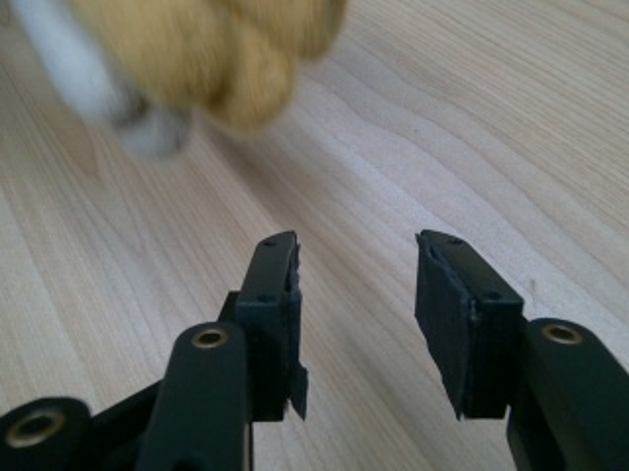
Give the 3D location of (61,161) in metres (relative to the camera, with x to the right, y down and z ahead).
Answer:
(-0.117, -0.034, 0.199)

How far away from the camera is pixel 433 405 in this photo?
131 millimetres

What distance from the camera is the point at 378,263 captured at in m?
0.154

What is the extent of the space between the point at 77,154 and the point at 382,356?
0.165 m

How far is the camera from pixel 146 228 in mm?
176

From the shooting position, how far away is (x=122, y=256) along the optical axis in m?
0.172

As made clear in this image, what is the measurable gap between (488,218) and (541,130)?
47mm

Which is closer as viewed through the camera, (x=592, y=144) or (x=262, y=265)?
(x=262, y=265)

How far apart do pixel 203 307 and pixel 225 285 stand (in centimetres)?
1.1

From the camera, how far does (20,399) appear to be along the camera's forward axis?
152mm

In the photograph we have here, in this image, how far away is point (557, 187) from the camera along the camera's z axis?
0.157m

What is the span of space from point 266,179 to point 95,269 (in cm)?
7.7

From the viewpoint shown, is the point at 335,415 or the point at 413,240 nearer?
the point at 335,415

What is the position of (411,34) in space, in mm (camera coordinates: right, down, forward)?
(47, -97, 203)

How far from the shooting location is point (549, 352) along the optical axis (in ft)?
0.207

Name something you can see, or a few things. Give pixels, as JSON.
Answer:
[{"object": "blurred toy", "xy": [230, 50]}]

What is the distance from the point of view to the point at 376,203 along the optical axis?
16.6 centimetres

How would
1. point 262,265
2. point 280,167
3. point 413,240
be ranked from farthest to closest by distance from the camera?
point 280,167, point 413,240, point 262,265
